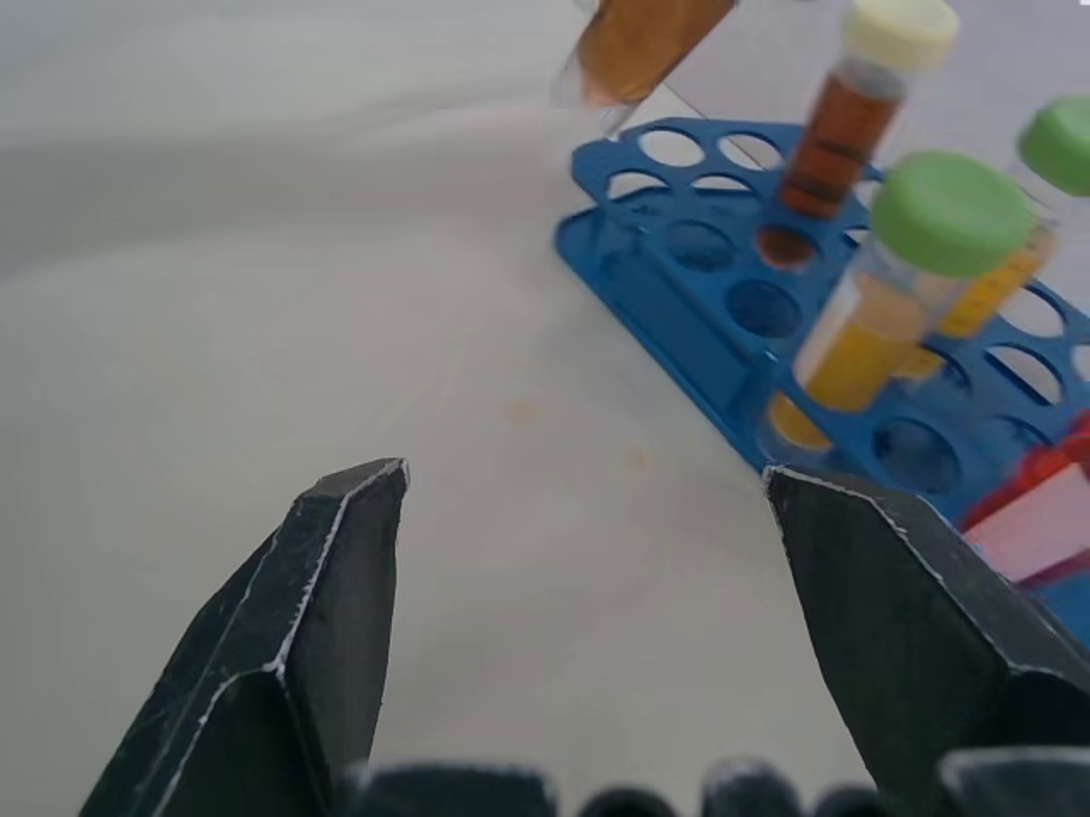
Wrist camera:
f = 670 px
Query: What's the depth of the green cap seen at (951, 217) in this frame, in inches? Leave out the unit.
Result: 6.3
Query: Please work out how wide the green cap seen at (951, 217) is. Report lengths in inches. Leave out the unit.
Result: 1.3
